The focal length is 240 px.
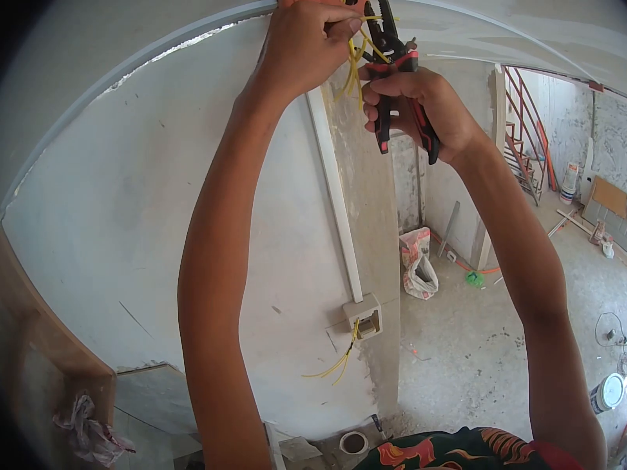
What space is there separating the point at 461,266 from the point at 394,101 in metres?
2.675

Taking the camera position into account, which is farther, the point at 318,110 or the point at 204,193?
the point at 318,110

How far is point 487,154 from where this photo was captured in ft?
0.524

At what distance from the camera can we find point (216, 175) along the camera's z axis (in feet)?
0.589

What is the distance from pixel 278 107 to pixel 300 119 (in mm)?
147

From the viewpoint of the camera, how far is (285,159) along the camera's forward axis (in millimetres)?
326

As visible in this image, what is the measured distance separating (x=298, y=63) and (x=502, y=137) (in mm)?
2033

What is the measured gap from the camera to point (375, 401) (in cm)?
105.1

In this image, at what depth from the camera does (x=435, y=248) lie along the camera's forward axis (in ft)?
8.553

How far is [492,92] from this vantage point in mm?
1242

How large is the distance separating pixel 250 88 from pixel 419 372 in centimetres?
207.8

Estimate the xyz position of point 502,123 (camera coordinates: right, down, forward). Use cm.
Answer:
(144.5, -90.0, 129.6)

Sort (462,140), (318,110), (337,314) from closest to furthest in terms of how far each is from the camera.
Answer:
(462,140) < (318,110) < (337,314)

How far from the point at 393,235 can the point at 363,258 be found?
0.074m

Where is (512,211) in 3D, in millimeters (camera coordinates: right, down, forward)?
(192, -25, 174)

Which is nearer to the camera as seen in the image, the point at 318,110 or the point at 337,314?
the point at 318,110

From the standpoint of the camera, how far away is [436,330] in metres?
1.800

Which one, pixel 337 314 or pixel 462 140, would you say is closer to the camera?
pixel 462 140

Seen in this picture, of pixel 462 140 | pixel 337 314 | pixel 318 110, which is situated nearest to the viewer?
pixel 462 140

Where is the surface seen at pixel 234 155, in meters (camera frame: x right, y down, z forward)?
(-0.061, -0.061, 0.170)

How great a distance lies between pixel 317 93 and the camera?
281mm

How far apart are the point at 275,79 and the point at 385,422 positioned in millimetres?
2026

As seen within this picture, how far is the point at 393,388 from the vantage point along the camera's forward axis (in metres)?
0.959
